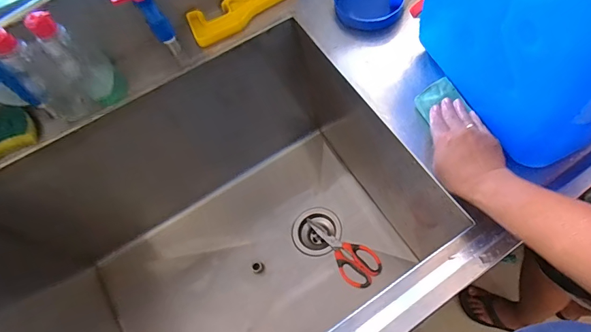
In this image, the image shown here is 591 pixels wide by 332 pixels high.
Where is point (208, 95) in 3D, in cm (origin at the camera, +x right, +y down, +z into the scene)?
(-24.3, -20.4, 117.1)

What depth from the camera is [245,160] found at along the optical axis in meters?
1.29

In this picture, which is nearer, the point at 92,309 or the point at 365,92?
the point at 365,92

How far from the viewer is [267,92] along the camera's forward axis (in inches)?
48.92

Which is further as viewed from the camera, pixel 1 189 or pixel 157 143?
pixel 157 143

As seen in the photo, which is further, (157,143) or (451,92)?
(157,143)

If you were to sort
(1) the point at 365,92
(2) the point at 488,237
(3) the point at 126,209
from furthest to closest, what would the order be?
(3) the point at 126,209, (1) the point at 365,92, (2) the point at 488,237

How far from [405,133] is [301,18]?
0.28m

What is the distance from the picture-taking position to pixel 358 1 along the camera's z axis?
0.66 metres

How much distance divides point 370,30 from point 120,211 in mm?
771

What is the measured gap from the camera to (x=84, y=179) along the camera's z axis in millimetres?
968

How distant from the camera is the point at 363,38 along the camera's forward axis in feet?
2.12

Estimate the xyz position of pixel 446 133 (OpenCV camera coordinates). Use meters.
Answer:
(0.188, -0.041, 0.458)

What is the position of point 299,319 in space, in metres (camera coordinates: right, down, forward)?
(0.014, 0.327, 0.835)

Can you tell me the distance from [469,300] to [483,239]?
2.959 feet

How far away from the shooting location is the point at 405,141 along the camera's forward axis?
0.54 m

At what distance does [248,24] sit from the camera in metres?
0.67

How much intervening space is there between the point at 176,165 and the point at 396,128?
2.572ft

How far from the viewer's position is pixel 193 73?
1.13 m

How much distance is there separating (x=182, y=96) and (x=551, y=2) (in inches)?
38.69

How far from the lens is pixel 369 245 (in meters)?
0.87

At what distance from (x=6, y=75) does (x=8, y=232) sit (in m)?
0.36

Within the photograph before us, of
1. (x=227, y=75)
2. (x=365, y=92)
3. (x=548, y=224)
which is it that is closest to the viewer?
(x=548, y=224)
